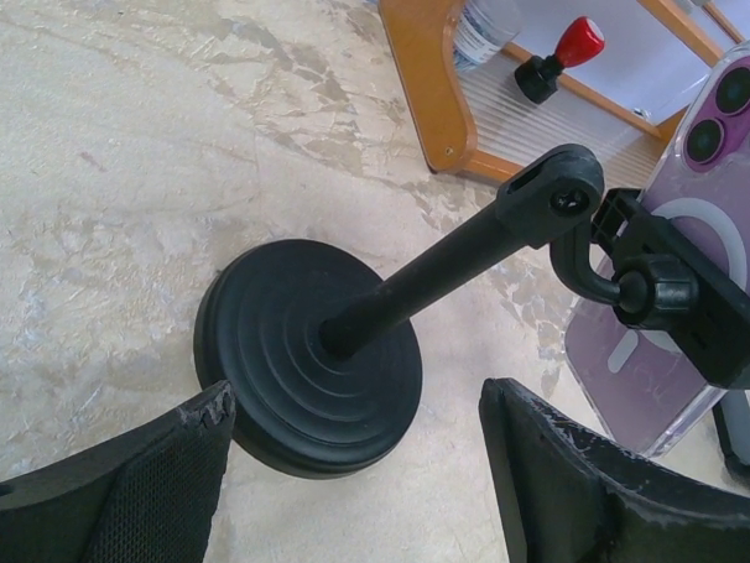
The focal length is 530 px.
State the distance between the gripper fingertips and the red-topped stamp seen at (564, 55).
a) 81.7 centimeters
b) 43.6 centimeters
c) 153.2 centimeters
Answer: b) 43.6 centimeters
